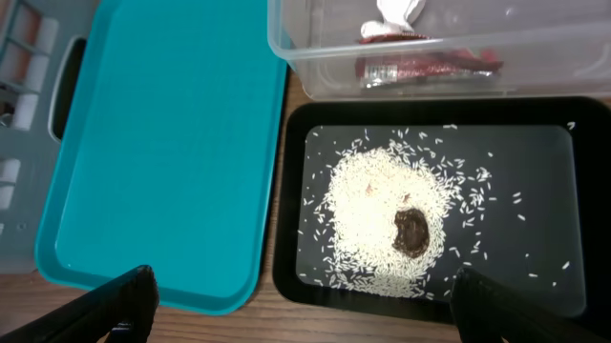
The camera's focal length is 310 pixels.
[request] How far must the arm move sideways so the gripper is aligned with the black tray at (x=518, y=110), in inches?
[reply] right 7.7 in
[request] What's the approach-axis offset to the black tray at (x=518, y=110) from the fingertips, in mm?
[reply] roughly 208 mm
